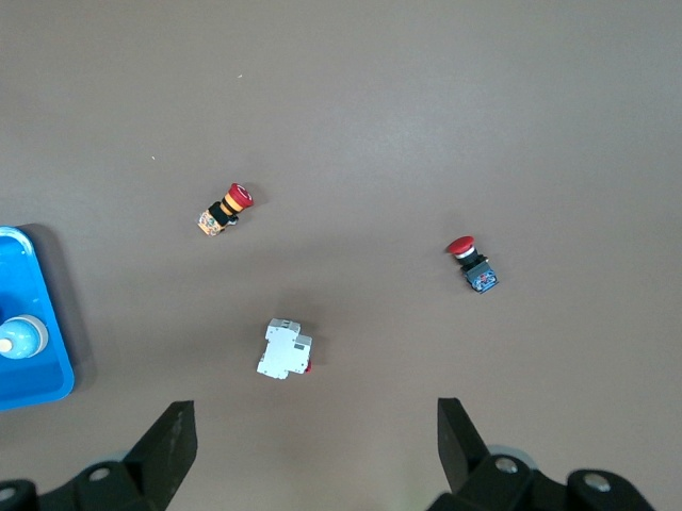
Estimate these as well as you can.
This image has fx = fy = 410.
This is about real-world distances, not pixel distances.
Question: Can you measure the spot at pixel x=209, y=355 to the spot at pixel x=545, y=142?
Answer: 57.8 cm

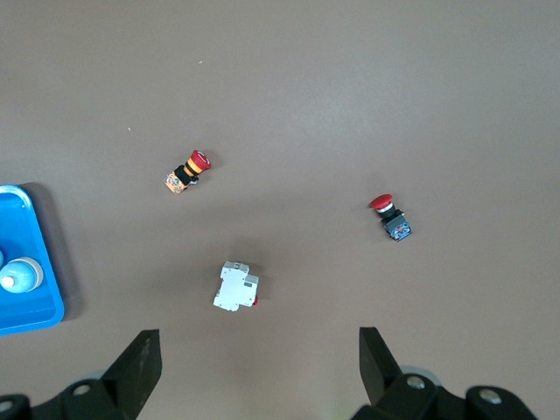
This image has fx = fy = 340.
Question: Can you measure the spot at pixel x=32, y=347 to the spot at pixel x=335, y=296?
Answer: 59.6 cm

